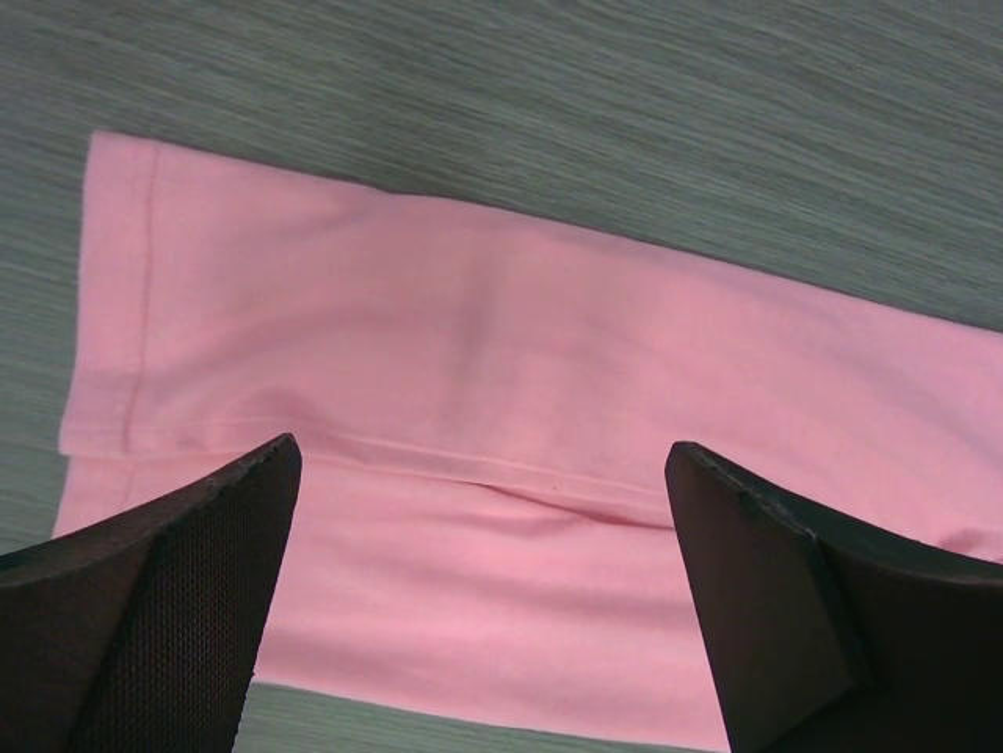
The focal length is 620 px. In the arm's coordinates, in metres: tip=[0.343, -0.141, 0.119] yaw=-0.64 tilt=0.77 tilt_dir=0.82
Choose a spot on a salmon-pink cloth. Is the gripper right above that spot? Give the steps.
Salmon-pink cloth: at (486, 377)
Where the gripper would land: (464, 396)
Offset right in the image ≈ 0.010 m
Offset up in the image ≈ 0.007 m
Image right, in the arm's axes = (cos(yaw), sin(yaw)) = (cos(-0.64), sin(-0.64)) = (0.802, -0.597)
Image up, in the arm's axes = (-sin(yaw), cos(yaw)) = (0.597, 0.802)
Move = offset right · image right + offset up · image up = 0.010 · (0.802, -0.597) + 0.007 · (0.597, 0.802) = (0.012, 0.000) m
Target = tip + move = (0.343, -0.141) + (0.012, 0.000) = (0.355, -0.141) m
Length of the move = √(0.012² + 0.000²) = 0.012 m
Lined up (within 0.02 m)? 0.012 < 0.02, so yes
